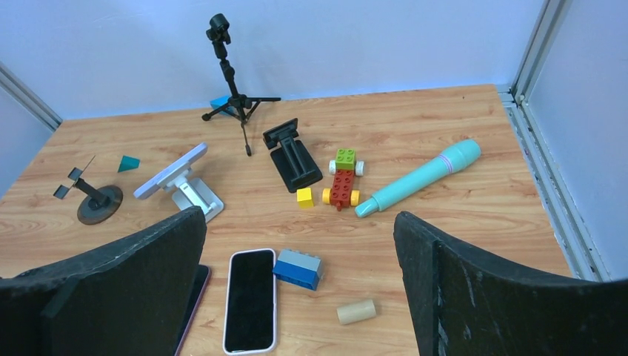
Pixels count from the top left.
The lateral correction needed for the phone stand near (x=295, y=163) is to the left.
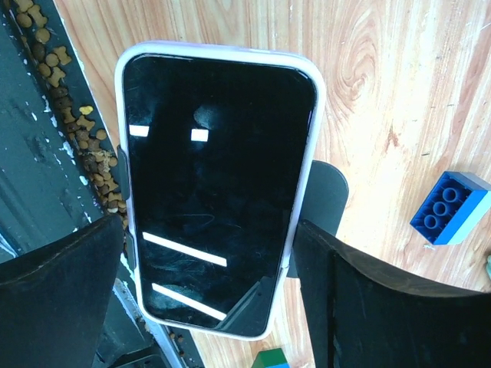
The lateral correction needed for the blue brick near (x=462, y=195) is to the right.
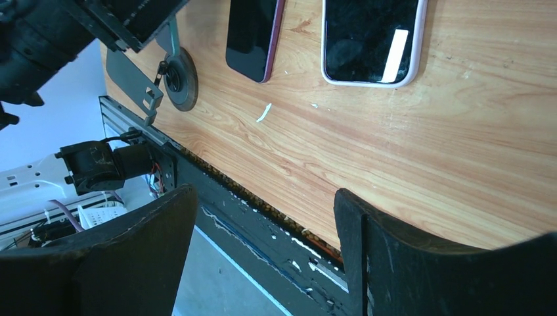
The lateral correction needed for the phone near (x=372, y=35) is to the right.
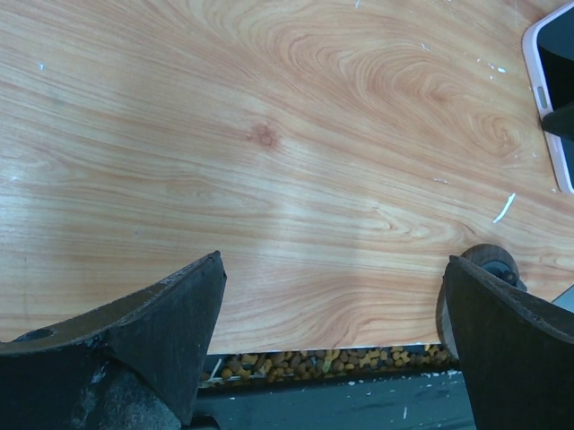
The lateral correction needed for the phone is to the right.
